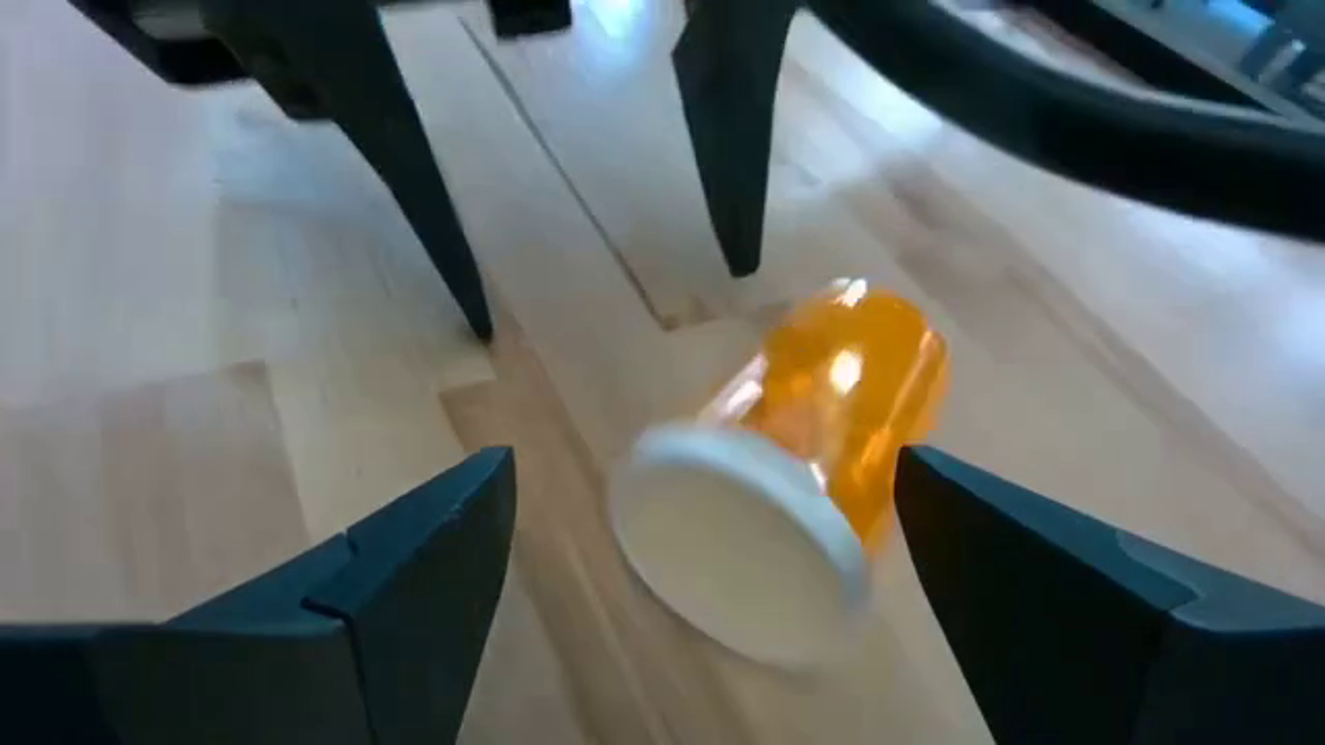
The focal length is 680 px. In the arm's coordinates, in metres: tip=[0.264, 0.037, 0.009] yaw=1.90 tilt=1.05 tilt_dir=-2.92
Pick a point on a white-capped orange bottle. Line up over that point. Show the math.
White-capped orange bottle: pixel (752, 485)
Going straight down, the gripper lands at: (726, 489)
Error right in the image ≈ 0.000 m
Error up in the image ≈ -0.005 m
Image right, in the arm's axes = (cos(yaw), sin(yaw)) = (cos(1.90), sin(1.90)) = (-0.323, 0.946)
Image up, in the arm's axes = (-sin(yaw), cos(yaw)) = (-0.946, -0.323)
Move = error right · image right + error up · image up = 0.000 · (-0.323, 0.946) + (-0.005) · (-0.946, -0.323) = (0.005, 0.002) m
Goal = tip + move = (0.264, 0.037) + (0.005, 0.002) = (0.269, 0.039) m
Length of the move = √(0.005² + 0.002²) = 0.005 m
Already lined up (within 0.02 m)? 0.005 < 0.02, so yes
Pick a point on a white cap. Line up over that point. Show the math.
White cap: pixel (738, 539)
Going straight down, the gripper lands at: (726, 489)
Error right in the image ≈ 0.002 m
Error up in the image ≈ -0.008 m
Image right, in the arm's axes = (cos(yaw), sin(yaw)) = (cos(1.90), sin(1.90)) = (-0.323, 0.946)
Image up, in the arm's axes = (-sin(yaw), cos(yaw)) = (-0.946, -0.323)
Move = error right · image right + error up · image up = 0.002 · (-0.323, 0.946) + (-0.008) · (-0.946, -0.323) = (0.007, 0.004) m
Goal = tip + move = (0.264, 0.037) + (0.007, 0.004) = (0.271, 0.041) m
Length of the move = √(0.007² + 0.004²) = 0.008 m
Already lined up (within 0.02 m)? 0.008 < 0.02, so yes
